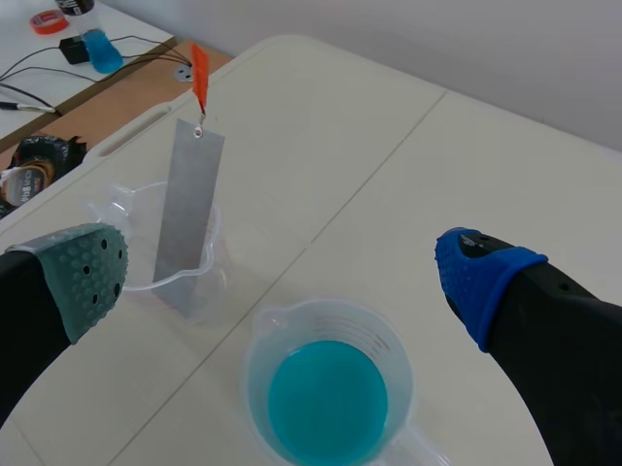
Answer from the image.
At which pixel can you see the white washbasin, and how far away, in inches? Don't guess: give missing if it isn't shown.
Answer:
missing
